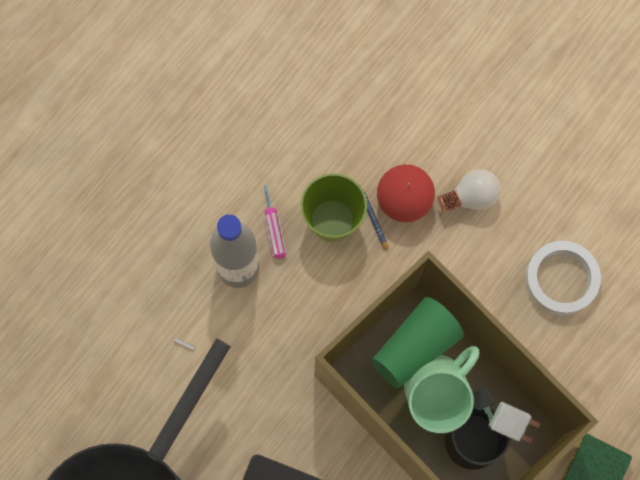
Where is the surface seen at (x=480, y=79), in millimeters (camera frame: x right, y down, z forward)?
(234, -234, 1902)

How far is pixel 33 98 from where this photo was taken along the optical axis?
1886 millimetres

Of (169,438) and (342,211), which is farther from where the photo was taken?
(342,211)

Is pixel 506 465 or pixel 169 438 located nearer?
pixel 169 438

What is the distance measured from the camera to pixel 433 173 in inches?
73.48

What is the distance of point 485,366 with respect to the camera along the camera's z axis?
70.76 inches

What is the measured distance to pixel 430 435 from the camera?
1.774 meters

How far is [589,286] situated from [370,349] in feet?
1.040

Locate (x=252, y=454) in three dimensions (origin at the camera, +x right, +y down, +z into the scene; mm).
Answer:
(-92, 291, 1768)

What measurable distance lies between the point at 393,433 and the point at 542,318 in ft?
1.084

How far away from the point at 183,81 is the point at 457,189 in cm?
42.9

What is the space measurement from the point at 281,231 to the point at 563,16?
532mm

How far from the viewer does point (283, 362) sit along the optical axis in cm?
179.8

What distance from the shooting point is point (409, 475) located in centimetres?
175.7

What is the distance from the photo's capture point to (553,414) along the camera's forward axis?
1.745 metres

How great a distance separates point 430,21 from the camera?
1923 mm

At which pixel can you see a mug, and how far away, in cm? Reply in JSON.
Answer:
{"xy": [442, 392], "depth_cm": 169.5}
